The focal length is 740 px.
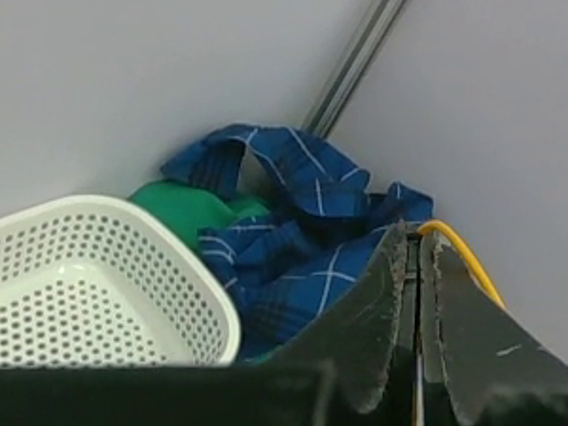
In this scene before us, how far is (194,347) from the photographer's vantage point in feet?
2.538

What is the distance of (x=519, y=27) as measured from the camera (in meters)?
0.781

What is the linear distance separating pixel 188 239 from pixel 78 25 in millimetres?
259

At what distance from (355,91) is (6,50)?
0.464 meters

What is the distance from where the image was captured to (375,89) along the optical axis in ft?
3.041

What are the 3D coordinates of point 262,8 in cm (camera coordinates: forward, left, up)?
(75.4, 2.2, 20.8)

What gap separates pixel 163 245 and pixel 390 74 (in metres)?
0.345

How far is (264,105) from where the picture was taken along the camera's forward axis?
35.21 inches

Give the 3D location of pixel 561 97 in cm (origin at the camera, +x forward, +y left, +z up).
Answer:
(77.0, -30.3, 12.6)

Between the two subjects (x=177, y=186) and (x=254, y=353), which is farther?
(x=177, y=186)

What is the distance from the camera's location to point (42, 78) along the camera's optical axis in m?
0.639

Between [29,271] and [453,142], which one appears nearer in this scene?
[29,271]

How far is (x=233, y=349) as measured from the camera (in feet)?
2.344

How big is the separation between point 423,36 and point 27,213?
469 millimetres

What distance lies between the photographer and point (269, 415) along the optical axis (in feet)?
0.114

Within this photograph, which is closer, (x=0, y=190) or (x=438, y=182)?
(x=0, y=190)

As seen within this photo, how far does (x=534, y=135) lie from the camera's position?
80.3cm
